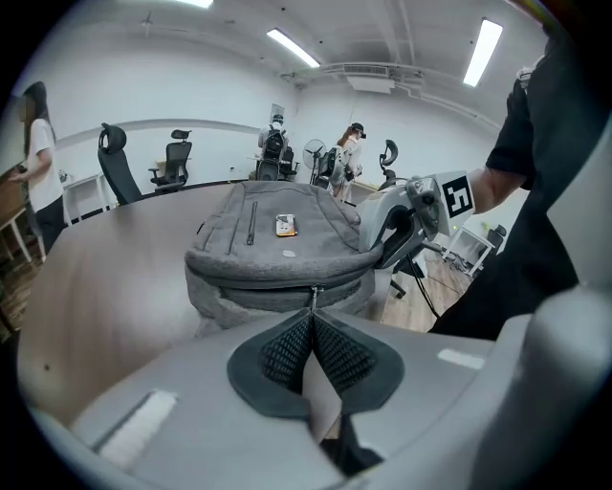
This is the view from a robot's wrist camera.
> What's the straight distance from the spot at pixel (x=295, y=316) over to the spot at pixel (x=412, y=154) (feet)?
12.6
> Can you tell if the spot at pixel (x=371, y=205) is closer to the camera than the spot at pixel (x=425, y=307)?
Yes
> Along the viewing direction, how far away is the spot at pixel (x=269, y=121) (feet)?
10.1
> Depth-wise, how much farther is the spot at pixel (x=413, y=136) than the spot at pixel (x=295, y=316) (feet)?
7.3
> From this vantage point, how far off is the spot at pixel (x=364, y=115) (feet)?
8.7
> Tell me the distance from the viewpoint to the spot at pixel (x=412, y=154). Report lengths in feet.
8.1
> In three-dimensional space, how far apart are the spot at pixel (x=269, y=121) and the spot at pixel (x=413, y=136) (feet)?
11.5
